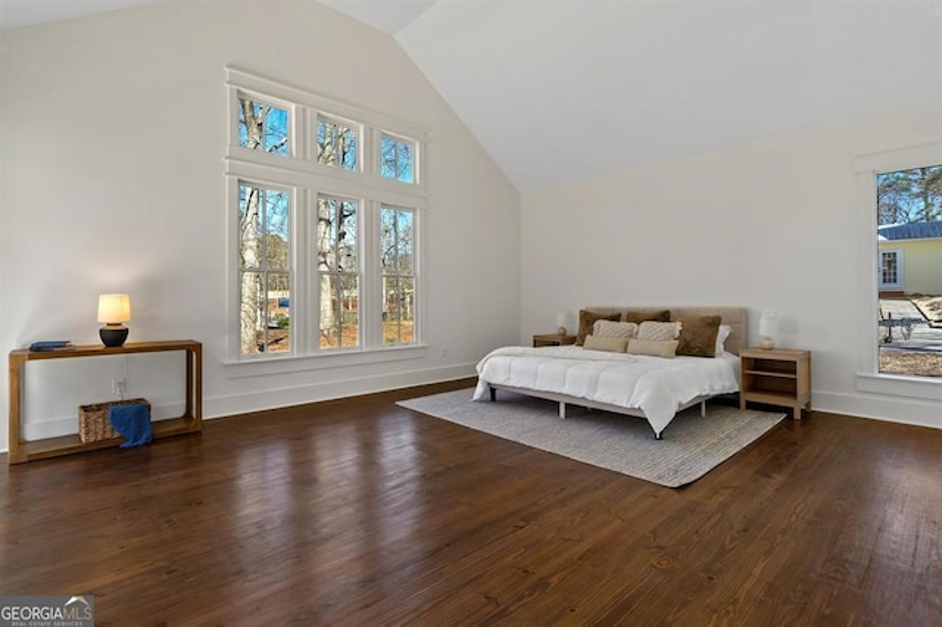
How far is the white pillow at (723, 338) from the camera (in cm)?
508.6
